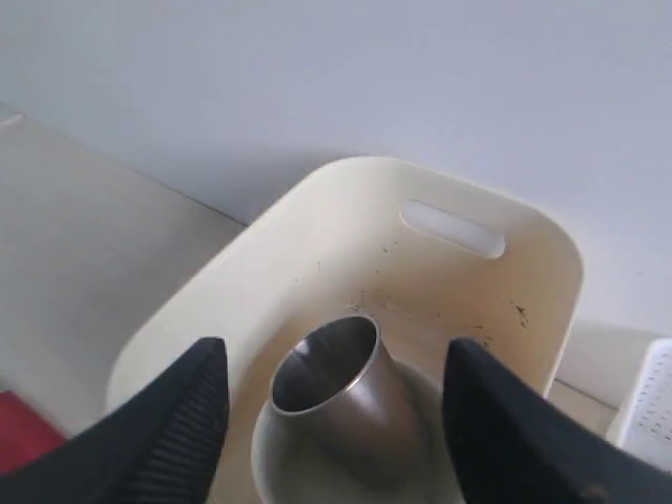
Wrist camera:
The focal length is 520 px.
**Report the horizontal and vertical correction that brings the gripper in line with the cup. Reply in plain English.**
To face the cup head-on, the hand should translate 2.1 cm right and 10.9 cm down.

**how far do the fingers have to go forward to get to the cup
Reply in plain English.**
The axial distance from the jaws to the cup is 12.1 cm.

